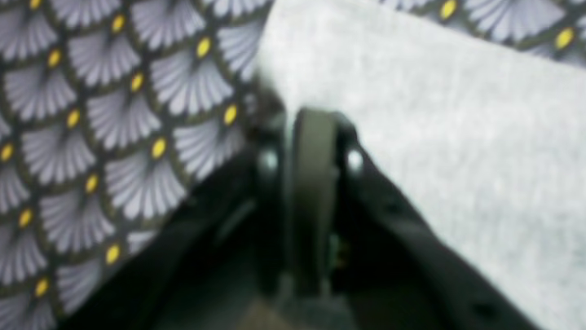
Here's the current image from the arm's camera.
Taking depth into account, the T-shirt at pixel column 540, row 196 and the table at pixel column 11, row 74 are 7.8 inches apart.
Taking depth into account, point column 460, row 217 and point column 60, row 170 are 5.6 inches apart.
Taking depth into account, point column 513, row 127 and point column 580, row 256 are 1.7 inches apart.
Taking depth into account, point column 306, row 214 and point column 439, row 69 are 3.1 inches apart.
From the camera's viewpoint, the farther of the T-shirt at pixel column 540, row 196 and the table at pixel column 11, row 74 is the table.
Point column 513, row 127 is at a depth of 5.6 inches.
